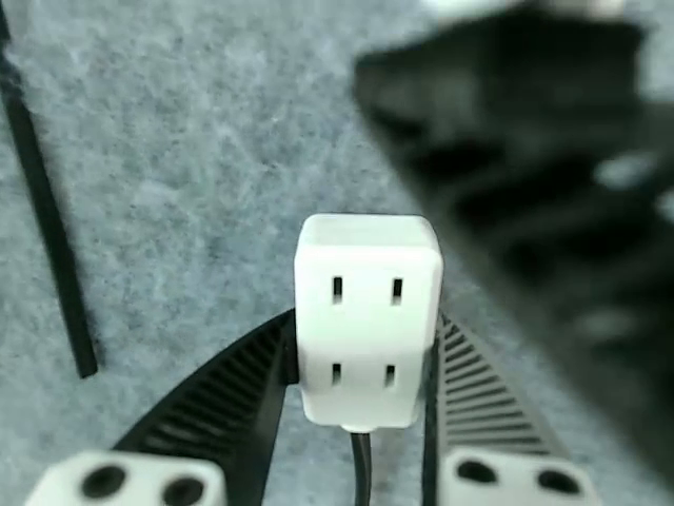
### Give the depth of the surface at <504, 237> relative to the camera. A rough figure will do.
About 124 mm

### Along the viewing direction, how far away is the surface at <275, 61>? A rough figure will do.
About 117 mm

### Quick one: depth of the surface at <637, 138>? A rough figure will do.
About 111 mm

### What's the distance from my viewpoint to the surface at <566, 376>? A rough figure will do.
About 138 mm

